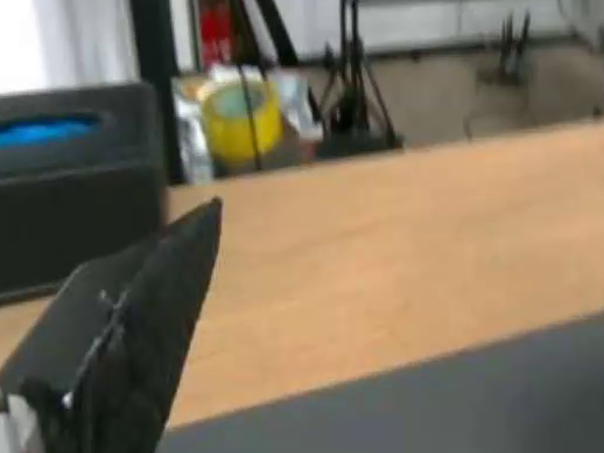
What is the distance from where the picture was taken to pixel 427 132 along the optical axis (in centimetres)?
245.1

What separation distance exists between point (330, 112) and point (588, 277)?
194.3cm

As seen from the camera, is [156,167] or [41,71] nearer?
[156,167]

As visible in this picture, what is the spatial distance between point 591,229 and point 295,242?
0.306 m

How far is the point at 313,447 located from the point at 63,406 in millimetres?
335

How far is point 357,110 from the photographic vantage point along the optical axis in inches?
90.71

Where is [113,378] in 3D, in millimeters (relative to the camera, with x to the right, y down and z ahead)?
(-28, 17, 91)

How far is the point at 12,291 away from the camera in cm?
50.8

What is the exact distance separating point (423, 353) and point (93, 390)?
39.4 cm

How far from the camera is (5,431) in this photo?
0.254 ft

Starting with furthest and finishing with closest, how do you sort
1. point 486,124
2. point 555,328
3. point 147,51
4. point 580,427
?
point 486,124 → point 147,51 → point 555,328 → point 580,427

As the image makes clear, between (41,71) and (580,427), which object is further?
(41,71)

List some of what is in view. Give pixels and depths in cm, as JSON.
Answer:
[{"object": "black tissue box", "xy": [14, 193], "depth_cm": 47.5}]

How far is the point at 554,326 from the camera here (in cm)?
46.5

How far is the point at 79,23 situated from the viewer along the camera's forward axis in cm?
77.0

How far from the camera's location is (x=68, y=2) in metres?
0.724

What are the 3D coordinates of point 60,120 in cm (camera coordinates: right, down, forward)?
(-21.2, -7.0, 54.6)

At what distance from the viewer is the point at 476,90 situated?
2.742 m
